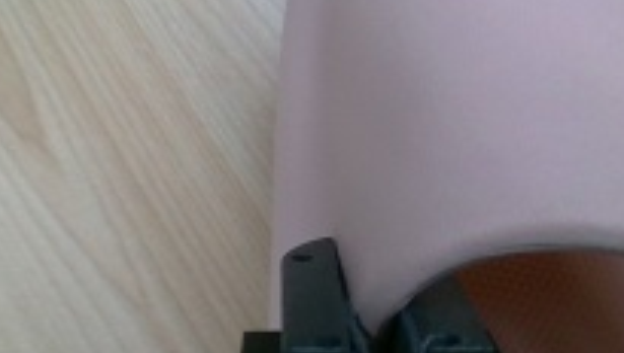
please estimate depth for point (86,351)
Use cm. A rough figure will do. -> ~16 cm
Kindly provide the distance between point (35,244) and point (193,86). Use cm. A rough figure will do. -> ~6 cm
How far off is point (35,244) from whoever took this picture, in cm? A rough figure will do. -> ~17 cm
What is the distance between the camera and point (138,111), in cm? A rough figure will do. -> ~18 cm
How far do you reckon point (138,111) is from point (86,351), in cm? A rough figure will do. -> ~6 cm
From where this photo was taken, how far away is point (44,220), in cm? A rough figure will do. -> ~17 cm
